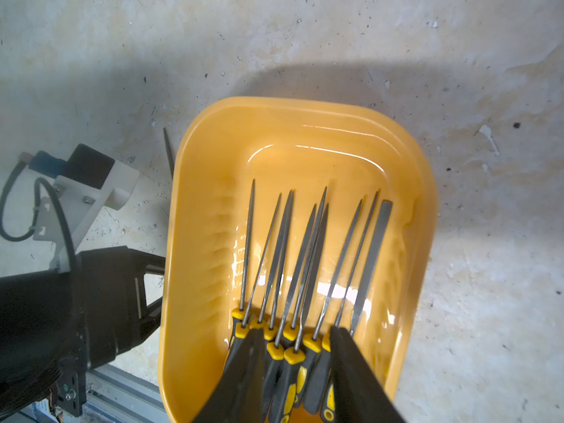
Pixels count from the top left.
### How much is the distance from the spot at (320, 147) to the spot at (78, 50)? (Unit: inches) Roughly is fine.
approx 14 inches

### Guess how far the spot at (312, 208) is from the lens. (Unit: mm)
The camera is 199 millimetres from the spot at (312, 208).

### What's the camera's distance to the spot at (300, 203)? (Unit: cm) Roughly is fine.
The depth is 20 centimetres.

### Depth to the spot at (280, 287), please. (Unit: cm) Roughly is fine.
It's 22 centimetres away.

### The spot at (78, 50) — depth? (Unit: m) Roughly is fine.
About 0.31 metres.

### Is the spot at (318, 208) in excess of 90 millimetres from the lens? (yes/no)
yes

